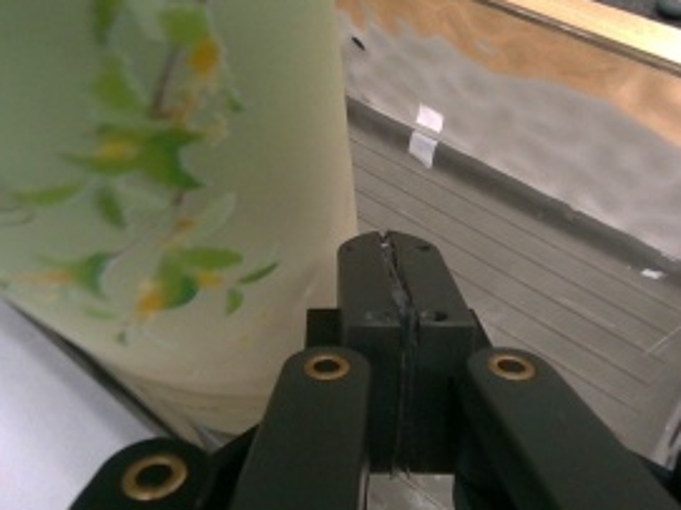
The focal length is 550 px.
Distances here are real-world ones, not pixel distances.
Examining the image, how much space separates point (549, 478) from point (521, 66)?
0.504ft

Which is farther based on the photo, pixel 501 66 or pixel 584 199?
pixel 584 199

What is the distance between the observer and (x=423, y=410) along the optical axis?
80 mm

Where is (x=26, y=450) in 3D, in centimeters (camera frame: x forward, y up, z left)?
(18.9, -6.8, 10.9)

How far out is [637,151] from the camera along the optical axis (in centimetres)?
17.5

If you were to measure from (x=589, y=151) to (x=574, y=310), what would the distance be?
5.5cm

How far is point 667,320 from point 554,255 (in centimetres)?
4.3

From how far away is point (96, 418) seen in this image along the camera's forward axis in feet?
0.630

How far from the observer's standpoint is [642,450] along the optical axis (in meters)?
0.171

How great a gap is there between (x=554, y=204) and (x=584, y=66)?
0.211ft

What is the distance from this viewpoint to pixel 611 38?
0.153 m

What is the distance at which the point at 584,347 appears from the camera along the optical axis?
0.616 ft

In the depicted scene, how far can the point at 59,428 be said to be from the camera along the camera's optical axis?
0.191 m

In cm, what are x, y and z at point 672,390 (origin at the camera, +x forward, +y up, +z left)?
(17.9, -4.4, -10.8)

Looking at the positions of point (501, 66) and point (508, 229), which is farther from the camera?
point (508, 229)

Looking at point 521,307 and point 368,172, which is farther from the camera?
point 368,172

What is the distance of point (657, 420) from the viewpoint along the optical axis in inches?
6.89
